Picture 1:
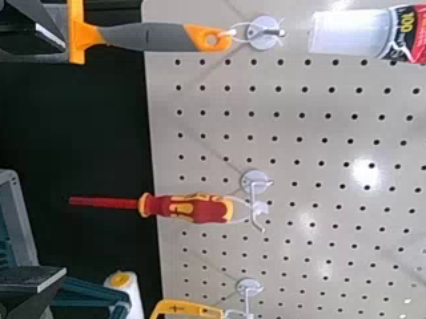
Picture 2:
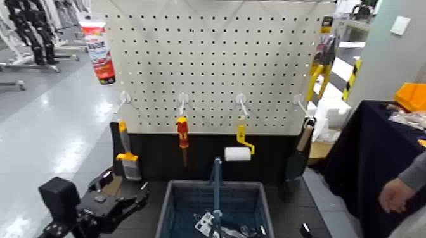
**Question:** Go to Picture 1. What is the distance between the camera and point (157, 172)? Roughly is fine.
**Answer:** 385 mm

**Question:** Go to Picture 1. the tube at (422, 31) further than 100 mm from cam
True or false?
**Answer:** True

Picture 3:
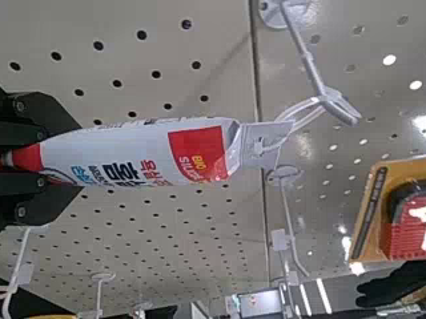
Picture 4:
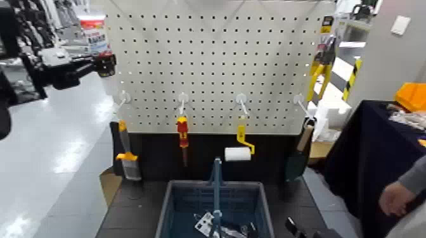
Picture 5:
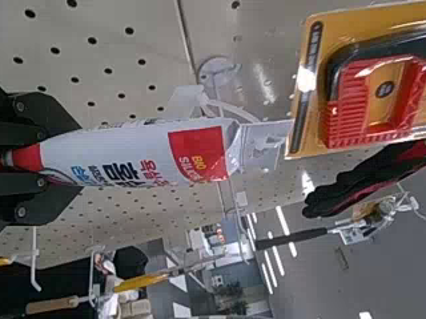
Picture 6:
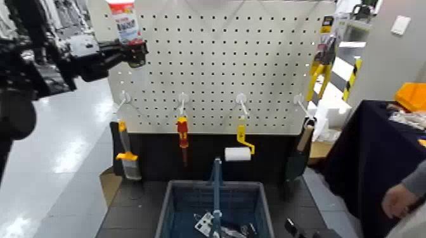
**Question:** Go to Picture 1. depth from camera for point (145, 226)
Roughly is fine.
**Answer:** 437 mm

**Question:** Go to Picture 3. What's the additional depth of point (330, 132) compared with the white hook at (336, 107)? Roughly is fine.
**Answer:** 142 mm

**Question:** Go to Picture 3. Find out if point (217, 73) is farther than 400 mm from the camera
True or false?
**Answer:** False

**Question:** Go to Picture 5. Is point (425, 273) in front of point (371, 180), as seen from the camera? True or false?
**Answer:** False

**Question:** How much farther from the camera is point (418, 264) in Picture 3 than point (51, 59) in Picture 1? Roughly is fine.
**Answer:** 73 mm

